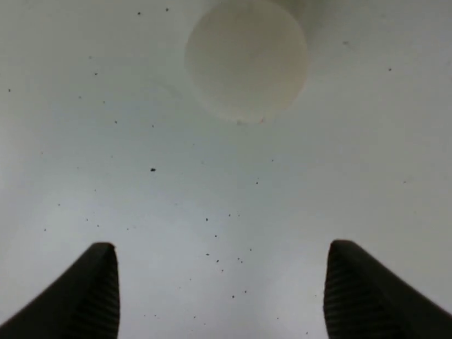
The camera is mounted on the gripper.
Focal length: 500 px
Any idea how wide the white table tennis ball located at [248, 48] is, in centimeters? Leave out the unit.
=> 4.4
